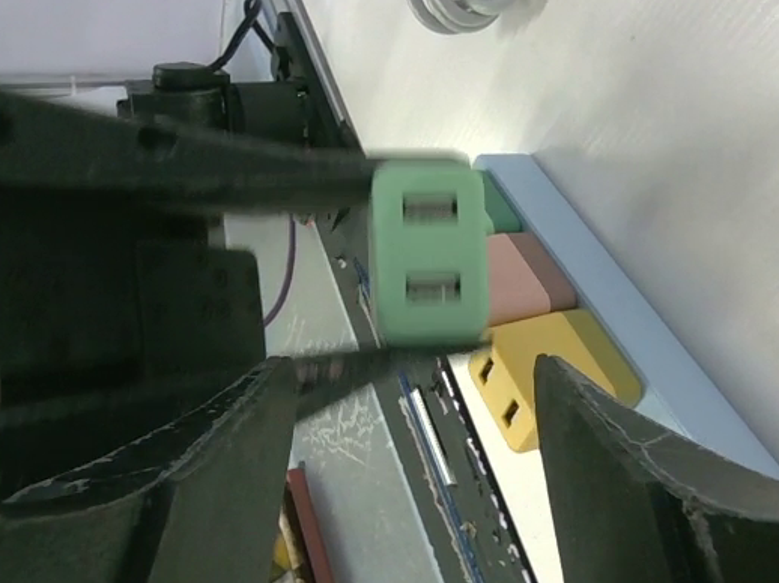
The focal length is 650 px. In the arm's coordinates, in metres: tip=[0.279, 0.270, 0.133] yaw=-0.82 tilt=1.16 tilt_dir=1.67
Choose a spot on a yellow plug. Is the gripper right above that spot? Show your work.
Yellow plug: at (561, 335)
Where the gripper would land: (760, 289)
Offset right in the image ≈ -0.040 m
Offset up in the image ≈ -0.020 m
Image right, in the arm's axes = (cos(yaw), sin(yaw)) = (cos(-0.82), sin(-0.82)) = (0.682, -0.731)
Image up, in the arm's axes = (-sin(yaw), cos(yaw)) = (0.731, 0.682)
Move = offset right · image right + offset up · image up = -0.040 · (0.682, -0.731) + (-0.020) · (0.731, 0.682) = (-0.042, 0.016) m
New position = tip + move = (0.279, 0.270) + (-0.042, 0.016) = (0.237, 0.286) m
Length of the move = √((-0.042)² + 0.016²) = 0.045 m
Lined up (within 0.02 m)? 0.045 ≥ 0.02, so no
